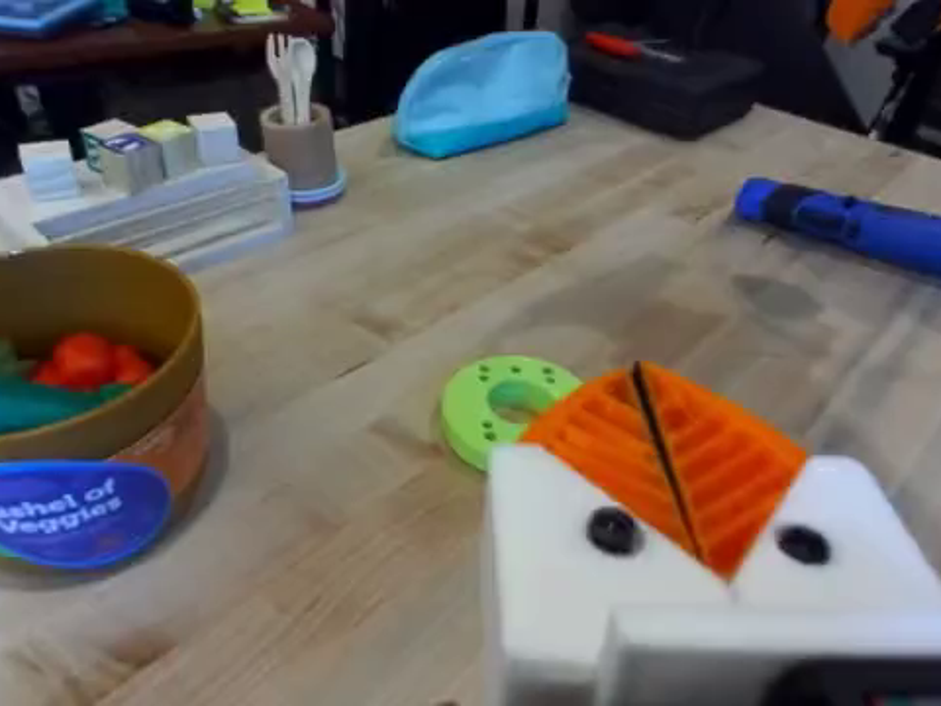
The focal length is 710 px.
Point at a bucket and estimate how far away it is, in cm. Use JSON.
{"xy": [49, 510], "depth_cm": 27.9}
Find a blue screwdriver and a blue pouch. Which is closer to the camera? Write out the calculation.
Blue screwdriver: pixel (928, 244), depth ≈ 56.8 cm
Blue pouch: pixel (485, 97), depth ≈ 72.1 cm
Compare the depths: 56.8 < 72.1
Closer to the camera: blue screwdriver
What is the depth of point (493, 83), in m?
0.72
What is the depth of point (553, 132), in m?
0.79
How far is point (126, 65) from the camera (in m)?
1.32
